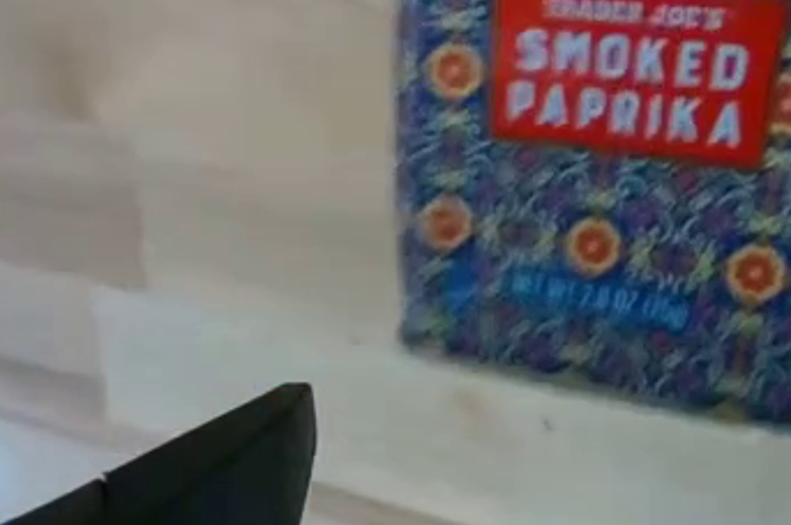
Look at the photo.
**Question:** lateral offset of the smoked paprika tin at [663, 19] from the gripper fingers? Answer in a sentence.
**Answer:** The lateral offset of the smoked paprika tin from the gripper fingertips is 1.0 centimetres right.

